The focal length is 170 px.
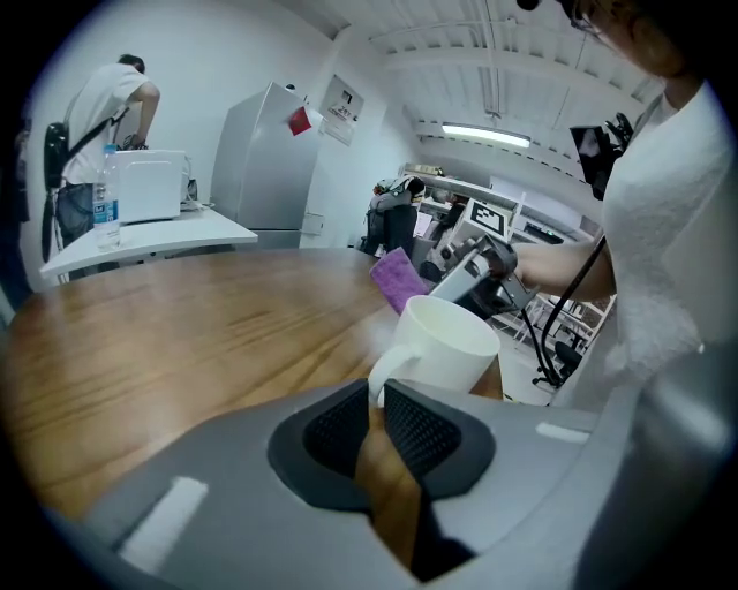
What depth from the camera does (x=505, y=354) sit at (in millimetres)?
1931

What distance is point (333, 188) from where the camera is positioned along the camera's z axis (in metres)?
1.713

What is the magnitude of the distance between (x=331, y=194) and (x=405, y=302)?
1950 millimetres

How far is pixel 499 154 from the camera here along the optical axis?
2241 mm

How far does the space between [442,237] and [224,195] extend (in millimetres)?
1628

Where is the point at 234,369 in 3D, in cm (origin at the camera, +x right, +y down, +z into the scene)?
(-13.0, 7.2, 13.1)

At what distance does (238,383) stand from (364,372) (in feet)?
0.413

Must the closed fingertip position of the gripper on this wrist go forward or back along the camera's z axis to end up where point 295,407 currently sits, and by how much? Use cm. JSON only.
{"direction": "back", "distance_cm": 4.3}

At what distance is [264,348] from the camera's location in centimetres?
16.6

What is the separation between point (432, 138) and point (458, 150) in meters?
0.587

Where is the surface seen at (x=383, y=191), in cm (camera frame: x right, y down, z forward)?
(8.2, -75.4, 117.3)

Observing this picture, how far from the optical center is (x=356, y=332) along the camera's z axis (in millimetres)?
242

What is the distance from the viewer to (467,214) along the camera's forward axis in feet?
0.683

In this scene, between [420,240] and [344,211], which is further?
[344,211]

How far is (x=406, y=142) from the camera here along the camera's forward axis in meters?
2.381

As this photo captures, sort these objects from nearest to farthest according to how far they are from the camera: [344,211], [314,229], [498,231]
[498,231]
[314,229]
[344,211]

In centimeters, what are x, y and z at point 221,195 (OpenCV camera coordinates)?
(-97.4, -64.1, 82.7)

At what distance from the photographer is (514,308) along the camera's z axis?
19.6 cm

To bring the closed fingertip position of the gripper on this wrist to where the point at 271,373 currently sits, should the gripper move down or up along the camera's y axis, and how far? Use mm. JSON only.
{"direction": "down", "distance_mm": 23}

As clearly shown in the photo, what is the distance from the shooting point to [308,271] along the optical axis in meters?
0.393

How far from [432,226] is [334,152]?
126.3cm

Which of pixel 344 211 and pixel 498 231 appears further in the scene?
pixel 344 211

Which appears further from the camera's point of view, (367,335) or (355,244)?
(355,244)

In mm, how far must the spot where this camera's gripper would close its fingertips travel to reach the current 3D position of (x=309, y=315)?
169

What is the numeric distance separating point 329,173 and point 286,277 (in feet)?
5.757

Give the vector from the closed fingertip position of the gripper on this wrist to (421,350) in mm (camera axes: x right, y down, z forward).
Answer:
(28, -12, 10)

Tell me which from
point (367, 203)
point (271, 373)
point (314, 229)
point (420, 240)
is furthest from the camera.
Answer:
point (367, 203)
